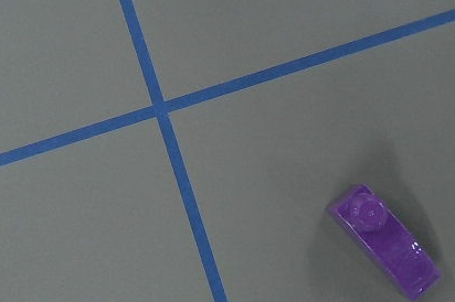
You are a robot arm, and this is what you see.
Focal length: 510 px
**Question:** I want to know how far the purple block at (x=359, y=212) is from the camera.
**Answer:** Maybe 36 cm.

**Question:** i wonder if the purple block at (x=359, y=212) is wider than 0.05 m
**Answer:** no

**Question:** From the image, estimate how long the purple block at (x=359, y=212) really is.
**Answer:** About 9 cm.

